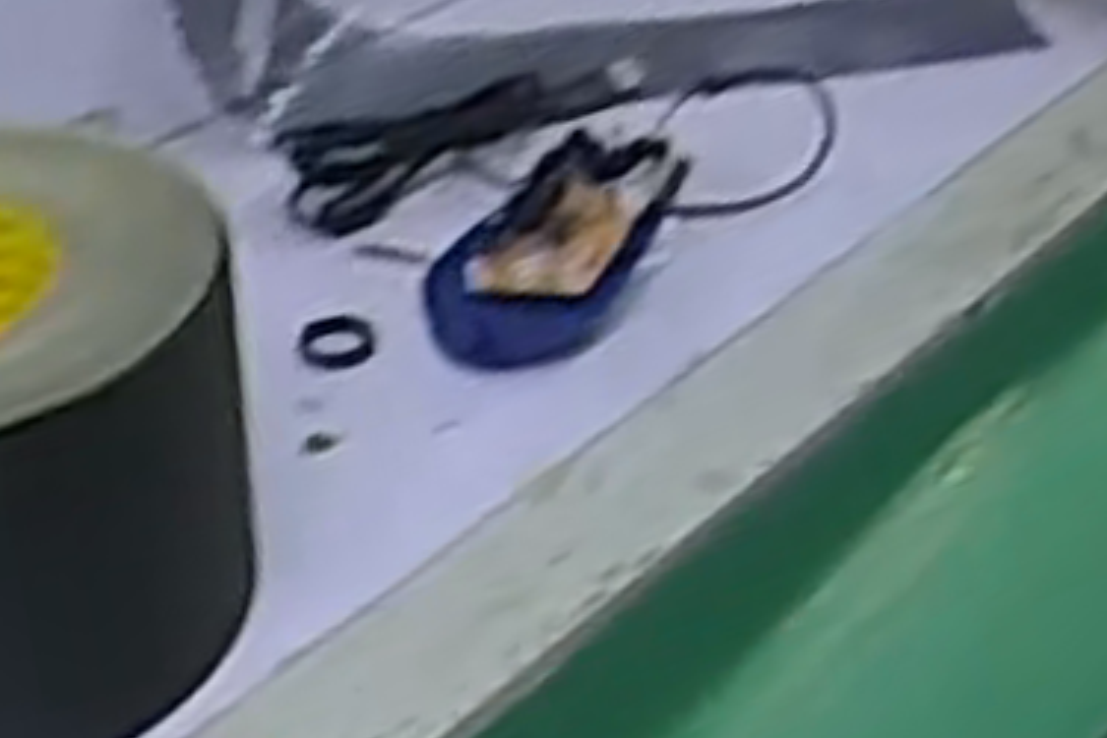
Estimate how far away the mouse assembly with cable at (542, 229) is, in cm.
78.7
